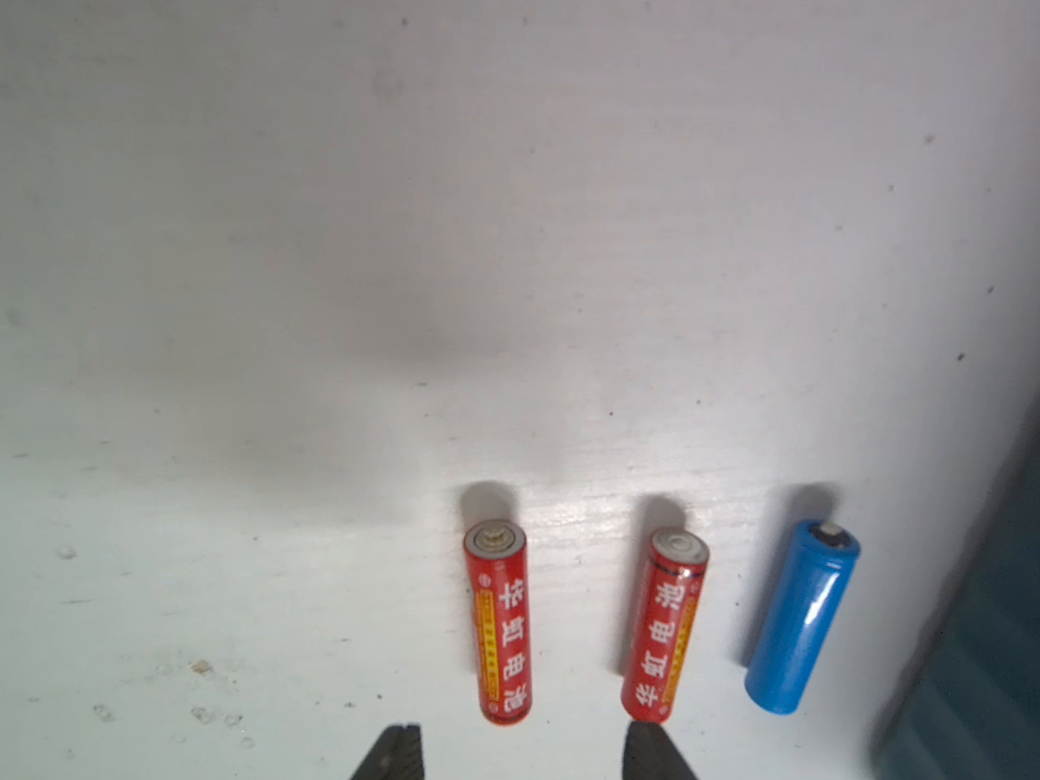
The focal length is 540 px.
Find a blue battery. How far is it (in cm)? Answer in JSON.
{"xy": [823, 552], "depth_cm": 11.9}
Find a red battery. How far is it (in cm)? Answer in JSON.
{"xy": [496, 542], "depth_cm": 11.1}
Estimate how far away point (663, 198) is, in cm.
9.4
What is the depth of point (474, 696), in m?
0.141
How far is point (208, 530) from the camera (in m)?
0.112
